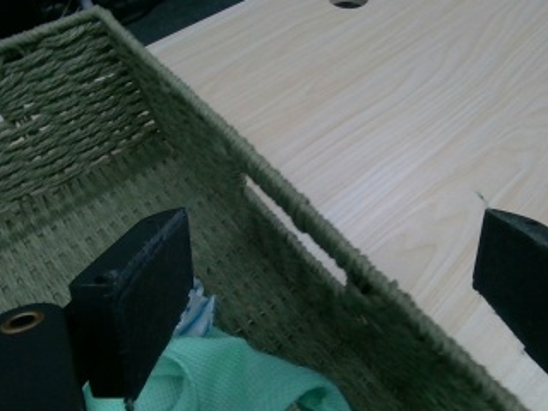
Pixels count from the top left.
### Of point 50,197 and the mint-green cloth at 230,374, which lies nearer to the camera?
The mint-green cloth at 230,374

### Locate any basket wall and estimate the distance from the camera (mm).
298,213, 152 mm

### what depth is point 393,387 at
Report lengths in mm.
Approx. 204 mm

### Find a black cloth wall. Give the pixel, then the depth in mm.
Black cloth wall not found

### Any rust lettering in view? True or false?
False

